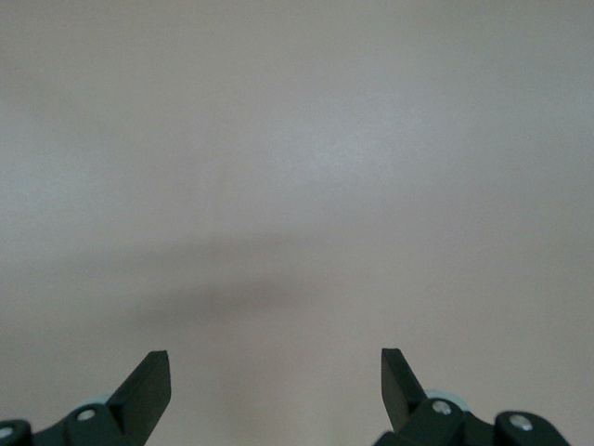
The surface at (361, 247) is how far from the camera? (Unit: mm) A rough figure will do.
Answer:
626
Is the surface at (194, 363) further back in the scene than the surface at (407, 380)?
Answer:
Yes
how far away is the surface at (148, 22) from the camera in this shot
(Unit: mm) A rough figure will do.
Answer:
580
